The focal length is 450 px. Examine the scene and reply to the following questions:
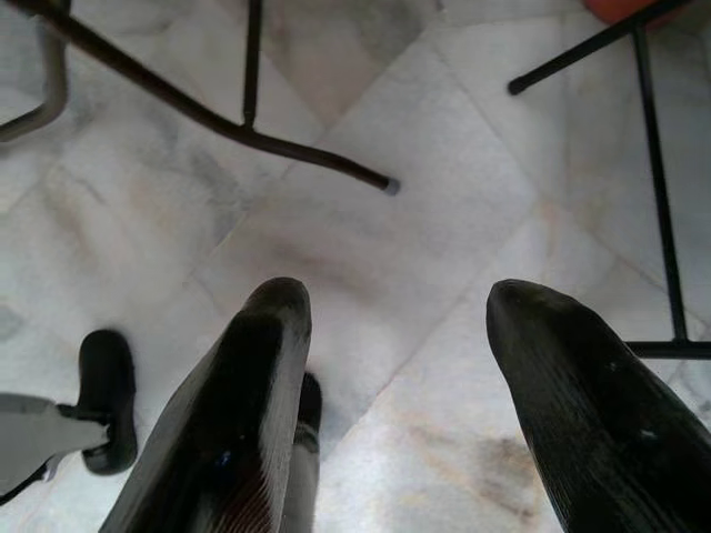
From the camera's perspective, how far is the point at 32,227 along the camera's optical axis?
66.3cm

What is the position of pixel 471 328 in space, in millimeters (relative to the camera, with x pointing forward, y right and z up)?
(659, 170, -95)

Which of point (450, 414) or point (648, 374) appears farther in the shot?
point (450, 414)

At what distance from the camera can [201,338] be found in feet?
2.12

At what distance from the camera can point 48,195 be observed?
669 mm

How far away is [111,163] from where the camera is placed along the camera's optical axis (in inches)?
26.72

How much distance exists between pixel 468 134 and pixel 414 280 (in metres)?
0.25

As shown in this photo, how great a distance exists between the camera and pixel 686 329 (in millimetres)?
538

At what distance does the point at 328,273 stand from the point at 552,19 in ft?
1.90

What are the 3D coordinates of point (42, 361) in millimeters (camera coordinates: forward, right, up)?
(637, -445, -139)

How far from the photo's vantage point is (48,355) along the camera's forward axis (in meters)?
0.64

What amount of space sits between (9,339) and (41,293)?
0.08 m

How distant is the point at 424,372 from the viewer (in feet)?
2.12

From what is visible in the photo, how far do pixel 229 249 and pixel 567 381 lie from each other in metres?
0.64

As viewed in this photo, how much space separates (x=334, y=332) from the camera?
2.137ft

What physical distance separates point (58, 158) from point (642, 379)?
0.81 metres

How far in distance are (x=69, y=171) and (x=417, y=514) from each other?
2.340ft

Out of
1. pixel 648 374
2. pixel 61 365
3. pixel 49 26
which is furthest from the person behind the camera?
pixel 61 365

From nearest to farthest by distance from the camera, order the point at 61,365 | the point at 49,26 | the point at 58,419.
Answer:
the point at 49,26 → the point at 58,419 → the point at 61,365

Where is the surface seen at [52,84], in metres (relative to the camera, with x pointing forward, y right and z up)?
(0.529, -0.358, 0.212)

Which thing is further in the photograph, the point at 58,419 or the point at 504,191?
the point at 504,191

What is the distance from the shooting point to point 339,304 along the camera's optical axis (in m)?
0.66

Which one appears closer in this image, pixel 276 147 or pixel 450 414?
pixel 276 147
